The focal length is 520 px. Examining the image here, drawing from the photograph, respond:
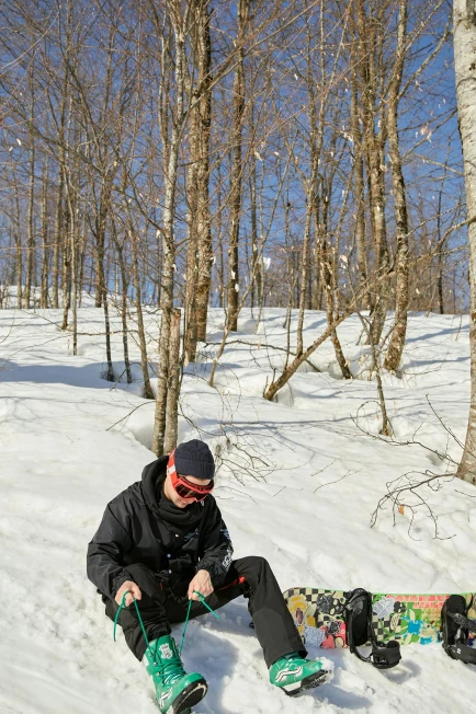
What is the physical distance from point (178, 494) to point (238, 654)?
822mm

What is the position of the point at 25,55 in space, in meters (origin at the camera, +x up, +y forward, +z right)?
(3.30, 5.79, -2.32)

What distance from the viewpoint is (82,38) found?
7482mm

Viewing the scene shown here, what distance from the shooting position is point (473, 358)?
180 inches

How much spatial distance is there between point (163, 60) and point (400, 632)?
4.85m

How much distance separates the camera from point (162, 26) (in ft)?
15.6

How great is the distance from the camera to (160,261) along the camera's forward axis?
16.8 ft

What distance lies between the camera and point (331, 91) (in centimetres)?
710

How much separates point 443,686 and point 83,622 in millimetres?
1806

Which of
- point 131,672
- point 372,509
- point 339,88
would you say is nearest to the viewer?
point 131,672

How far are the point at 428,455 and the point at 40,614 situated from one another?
4300mm

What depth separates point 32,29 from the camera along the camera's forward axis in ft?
22.0

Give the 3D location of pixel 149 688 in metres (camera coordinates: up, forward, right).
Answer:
(-1.38, 2.13, -0.37)

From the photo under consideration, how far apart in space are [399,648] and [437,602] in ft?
1.17

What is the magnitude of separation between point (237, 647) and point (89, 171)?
5.05 meters

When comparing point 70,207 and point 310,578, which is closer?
point 310,578

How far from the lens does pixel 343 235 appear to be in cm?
963

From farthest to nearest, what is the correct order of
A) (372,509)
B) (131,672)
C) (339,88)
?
(339,88) → (372,509) → (131,672)

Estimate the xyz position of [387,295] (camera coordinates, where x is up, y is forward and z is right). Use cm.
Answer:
(82, 700, 200)

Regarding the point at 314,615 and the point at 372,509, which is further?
the point at 372,509

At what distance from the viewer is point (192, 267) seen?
17.5 feet

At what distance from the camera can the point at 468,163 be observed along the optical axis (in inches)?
181

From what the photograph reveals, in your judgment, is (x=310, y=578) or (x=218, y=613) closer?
(x=218, y=613)
